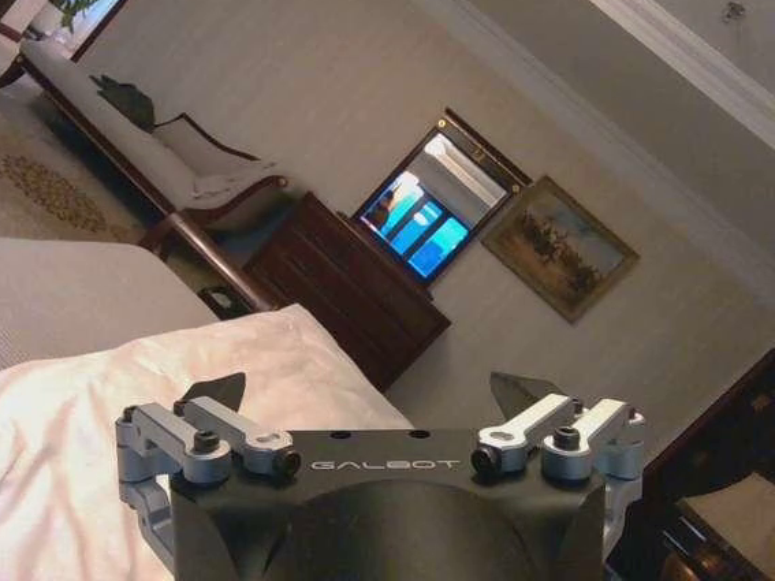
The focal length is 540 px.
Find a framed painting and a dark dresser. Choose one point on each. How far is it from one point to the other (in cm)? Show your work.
Framed painting: pixel (559, 249), depth ~ 348.9 cm
Dark dresser: pixel (345, 286), depth ~ 319.1 cm
Gap in the image plane ~ 141.3 cm
Depth gap = 348.9 - 319.1 = 29.8 cm
Distance = sqrt(gap in the image plane**2 + depth gap**2) = sqrt(141.3**2 + 29.8**2) = 144.4 cm
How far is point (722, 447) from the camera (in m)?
3.20
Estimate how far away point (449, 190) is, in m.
3.57
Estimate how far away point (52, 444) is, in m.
0.56
